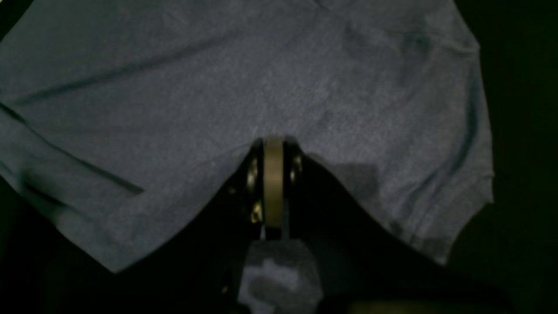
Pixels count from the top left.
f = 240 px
farther from camera: the spot at <410, 220> or the spot at <363, 92>?
The spot at <363, 92>
Depth to the spot at <535, 168>, please. In centimeters, please.
21.4 centimeters
From where this photo was taken, how far away is the spot at <498, 96> (centimeters)?
23.8 centimeters
